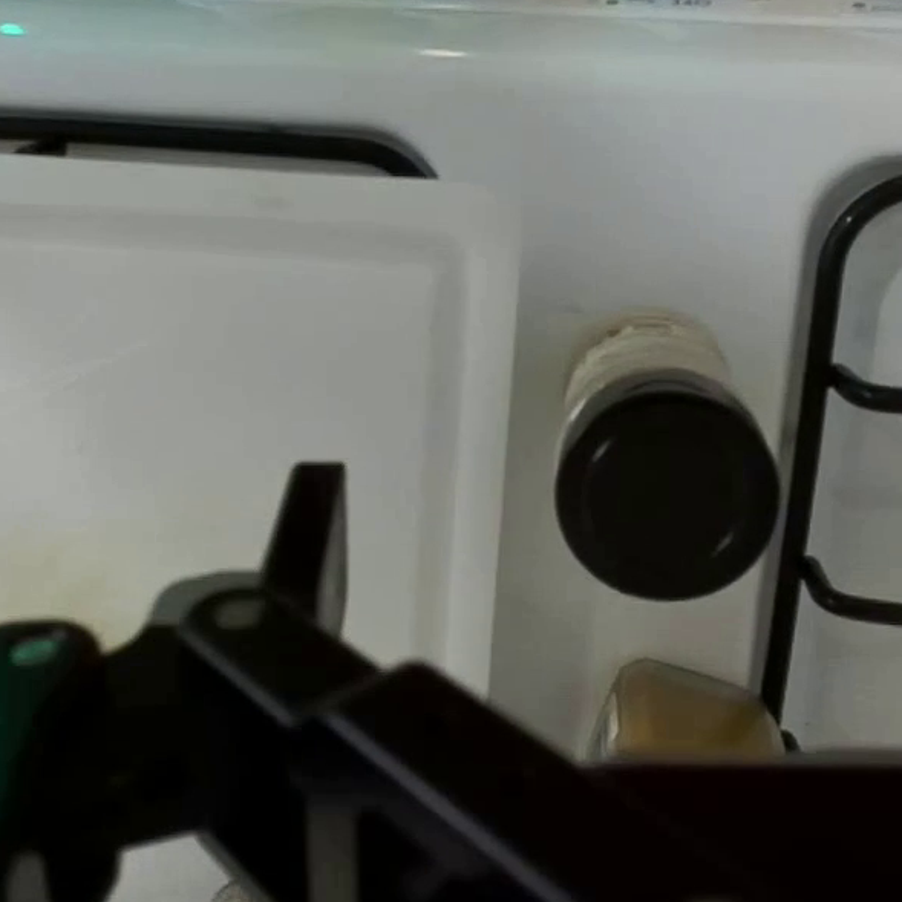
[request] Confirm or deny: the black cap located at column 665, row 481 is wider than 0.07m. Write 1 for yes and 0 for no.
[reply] 0
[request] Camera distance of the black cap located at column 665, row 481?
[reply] 23.1cm
